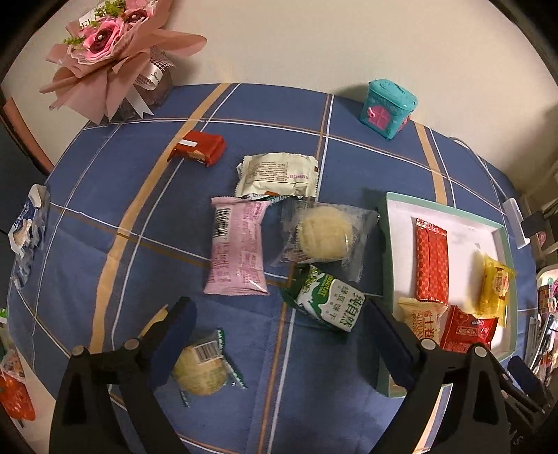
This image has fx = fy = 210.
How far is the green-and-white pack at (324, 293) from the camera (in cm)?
19.2
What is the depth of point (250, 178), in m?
0.220
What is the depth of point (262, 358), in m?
0.186
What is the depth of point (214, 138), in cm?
26.5
